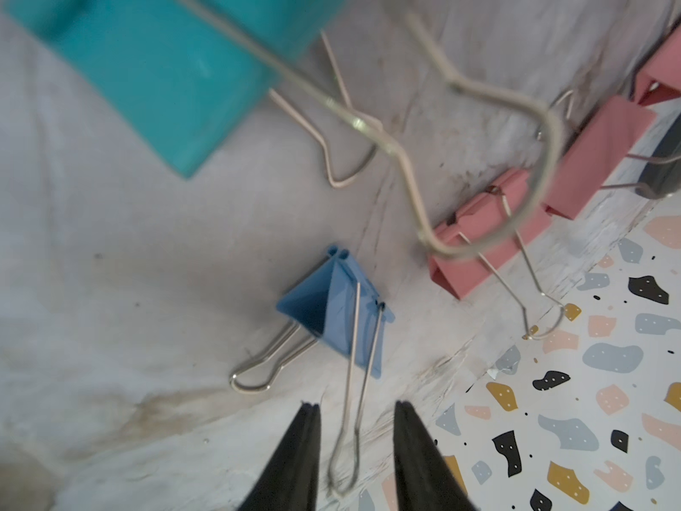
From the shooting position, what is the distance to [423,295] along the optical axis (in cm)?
14.2

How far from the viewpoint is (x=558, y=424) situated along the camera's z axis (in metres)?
0.342

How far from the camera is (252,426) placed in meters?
0.126

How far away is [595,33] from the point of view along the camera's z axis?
0.097 meters

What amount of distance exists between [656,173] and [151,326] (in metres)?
0.337

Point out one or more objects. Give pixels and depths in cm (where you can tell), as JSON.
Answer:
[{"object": "teal clip", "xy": [176, 75]}, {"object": "blue clip", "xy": [335, 309], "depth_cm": 8.7}]

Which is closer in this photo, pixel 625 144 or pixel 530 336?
pixel 625 144

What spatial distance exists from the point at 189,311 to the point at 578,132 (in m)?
0.175

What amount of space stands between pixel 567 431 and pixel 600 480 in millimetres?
48

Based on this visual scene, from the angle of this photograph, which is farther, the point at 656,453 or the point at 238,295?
the point at 656,453

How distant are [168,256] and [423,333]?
14.1cm

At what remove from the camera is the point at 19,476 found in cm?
8.1

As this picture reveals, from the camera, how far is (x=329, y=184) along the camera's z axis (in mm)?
77

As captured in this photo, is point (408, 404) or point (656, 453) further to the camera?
point (656, 453)

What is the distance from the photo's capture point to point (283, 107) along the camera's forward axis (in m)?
0.061

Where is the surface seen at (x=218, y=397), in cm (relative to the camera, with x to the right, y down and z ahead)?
(-4.3, 4.7, 10.4)

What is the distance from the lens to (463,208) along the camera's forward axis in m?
0.113

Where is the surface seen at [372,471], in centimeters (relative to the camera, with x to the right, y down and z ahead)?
(3.5, 21.5, 30.5)
